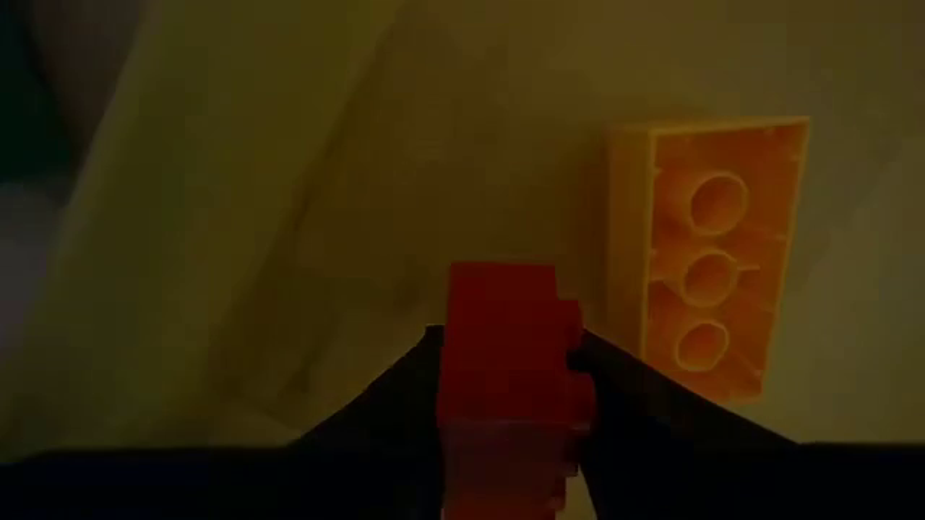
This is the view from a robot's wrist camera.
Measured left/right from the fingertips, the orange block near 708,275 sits 4.1 cm right.
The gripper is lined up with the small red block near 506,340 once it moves 0.3 cm left and 1.6 cm up.
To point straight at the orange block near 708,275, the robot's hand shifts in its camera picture up.
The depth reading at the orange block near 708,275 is 9.7 cm.
